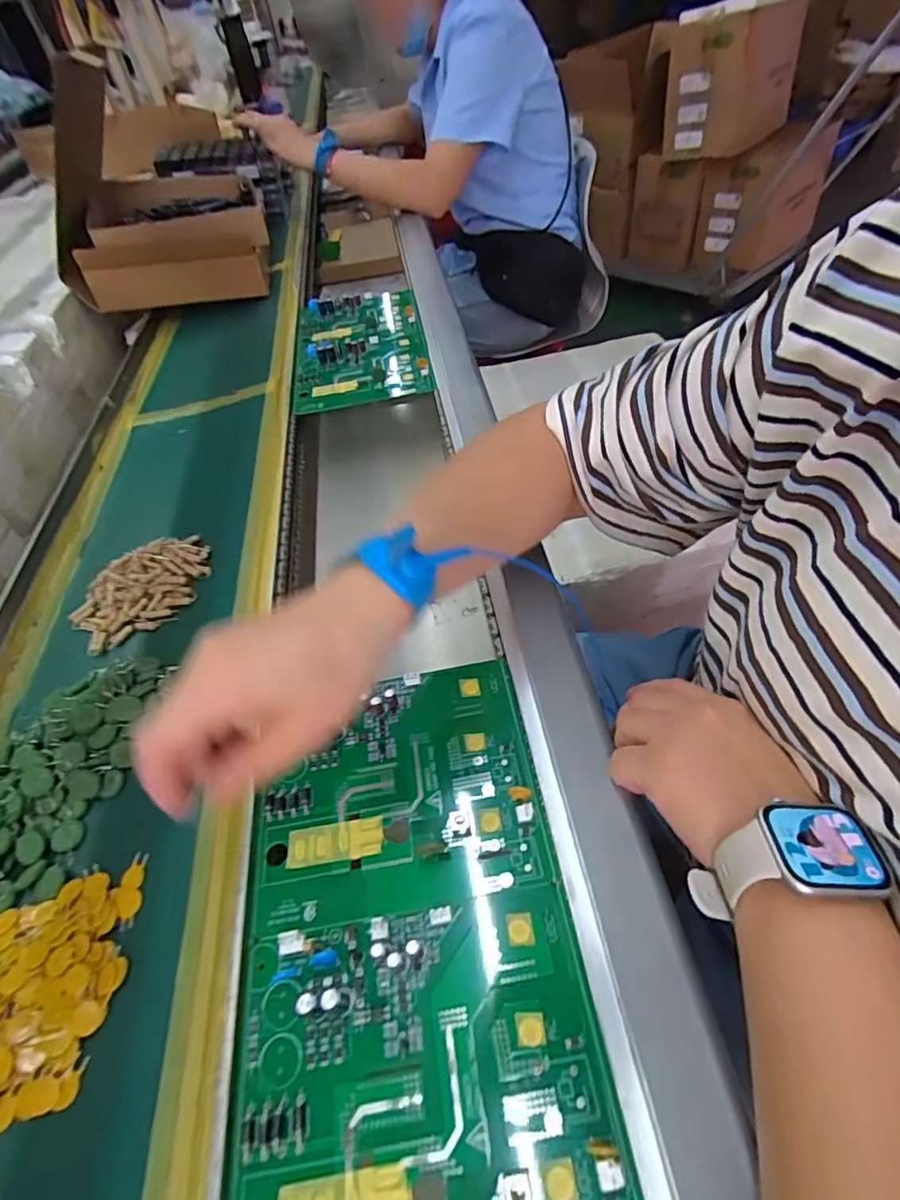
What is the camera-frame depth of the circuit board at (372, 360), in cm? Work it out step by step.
Edges: (294, 361), (425, 338)
True span across the line of sight ≈ 16.1 cm
Span in the image = sqrt((425 - 294)^2 + (361 - 338)^2) = 133 px
Focal length ≈ 550 px
Depth = focal length * true span / span in the image = 550 * 16.1 / 133 = 66.6 cm
